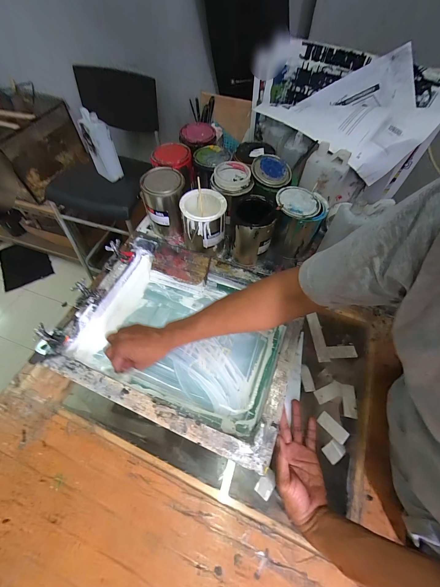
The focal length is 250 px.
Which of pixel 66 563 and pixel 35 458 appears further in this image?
pixel 35 458

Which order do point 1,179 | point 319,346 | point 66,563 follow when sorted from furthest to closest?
point 1,179, point 319,346, point 66,563

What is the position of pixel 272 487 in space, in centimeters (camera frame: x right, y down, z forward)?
(9.0, 33.2, 42.1)

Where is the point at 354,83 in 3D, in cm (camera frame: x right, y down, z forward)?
(35.5, -55.5, 64.8)

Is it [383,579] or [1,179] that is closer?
[383,579]

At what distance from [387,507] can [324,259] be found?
43.4cm

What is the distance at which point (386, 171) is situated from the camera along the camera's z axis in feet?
2.012

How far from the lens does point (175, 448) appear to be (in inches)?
17.61

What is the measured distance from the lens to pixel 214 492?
41.4cm

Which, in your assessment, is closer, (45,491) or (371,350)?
(45,491)

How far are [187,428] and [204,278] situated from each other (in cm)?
31.1

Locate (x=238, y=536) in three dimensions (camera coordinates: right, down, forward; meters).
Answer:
(0.030, 0.381, 0.385)

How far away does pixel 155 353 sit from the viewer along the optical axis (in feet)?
1.441

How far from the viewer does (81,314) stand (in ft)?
1.745

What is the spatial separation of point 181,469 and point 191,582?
13.7 cm

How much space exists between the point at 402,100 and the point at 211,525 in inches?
39.68

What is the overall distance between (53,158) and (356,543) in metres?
1.821

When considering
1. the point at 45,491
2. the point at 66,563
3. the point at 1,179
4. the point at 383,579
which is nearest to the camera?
the point at 383,579

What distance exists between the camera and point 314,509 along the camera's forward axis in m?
0.369

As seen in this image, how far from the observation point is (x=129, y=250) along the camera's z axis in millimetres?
623

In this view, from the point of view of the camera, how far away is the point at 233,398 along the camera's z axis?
46.1cm

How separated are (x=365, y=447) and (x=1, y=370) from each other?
1.746 m

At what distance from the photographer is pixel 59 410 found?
1.560 feet
